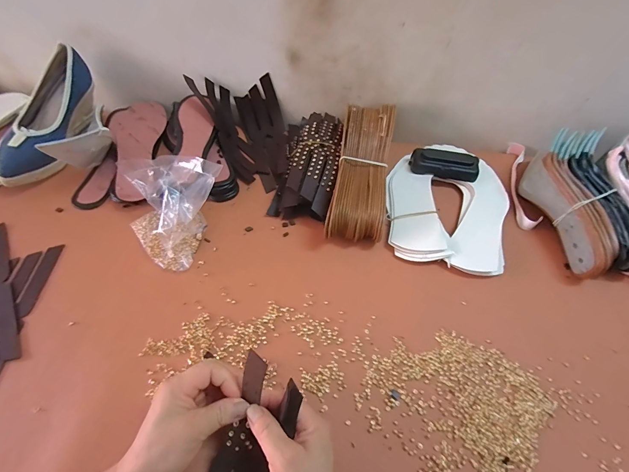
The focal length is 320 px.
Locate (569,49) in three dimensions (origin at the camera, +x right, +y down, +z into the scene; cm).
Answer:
(38.1, -27.8, 49.9)

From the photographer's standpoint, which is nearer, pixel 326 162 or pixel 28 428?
pixel 28 428

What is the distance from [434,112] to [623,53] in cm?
26.1

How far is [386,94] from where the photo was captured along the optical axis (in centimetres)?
54.6

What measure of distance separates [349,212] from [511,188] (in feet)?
0.985

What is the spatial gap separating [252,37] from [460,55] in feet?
1.055

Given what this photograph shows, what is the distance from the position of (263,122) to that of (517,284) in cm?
48.6

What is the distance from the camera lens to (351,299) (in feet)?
1.361

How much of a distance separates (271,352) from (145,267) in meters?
0.209

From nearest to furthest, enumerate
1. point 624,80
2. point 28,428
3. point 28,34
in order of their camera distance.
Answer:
point 28,428 < point 624,80 < point 28,34

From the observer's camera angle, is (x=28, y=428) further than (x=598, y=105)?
No

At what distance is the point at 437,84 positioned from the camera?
53.2 cm

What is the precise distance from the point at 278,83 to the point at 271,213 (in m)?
0.236

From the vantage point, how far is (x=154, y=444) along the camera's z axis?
23.9 centimetres

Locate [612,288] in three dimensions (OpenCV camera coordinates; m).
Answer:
(0.407, 0.073, 0.445)

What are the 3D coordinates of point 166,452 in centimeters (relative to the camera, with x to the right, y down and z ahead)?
(-11.7, 17.1, 23.9)

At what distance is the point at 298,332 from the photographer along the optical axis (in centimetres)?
38.5

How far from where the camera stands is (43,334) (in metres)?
0.363

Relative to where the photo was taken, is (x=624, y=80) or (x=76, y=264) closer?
(x=76, y=264)

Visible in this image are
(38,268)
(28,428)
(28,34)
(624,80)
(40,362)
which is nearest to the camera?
(28,428)

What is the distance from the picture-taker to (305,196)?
1.493 ft

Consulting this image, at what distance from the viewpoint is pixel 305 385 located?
1.141 feet

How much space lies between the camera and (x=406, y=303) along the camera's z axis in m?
0.415
